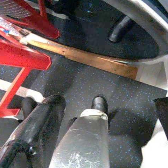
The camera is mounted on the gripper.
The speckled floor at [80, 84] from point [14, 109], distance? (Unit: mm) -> 332 mm
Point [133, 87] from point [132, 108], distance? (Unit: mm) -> 90 mm
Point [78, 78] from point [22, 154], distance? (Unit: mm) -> 589 mm
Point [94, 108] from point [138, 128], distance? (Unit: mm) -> 212 mm
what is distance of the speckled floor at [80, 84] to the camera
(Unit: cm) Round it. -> 64 cm
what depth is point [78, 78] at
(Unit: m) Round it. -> 0.64 m
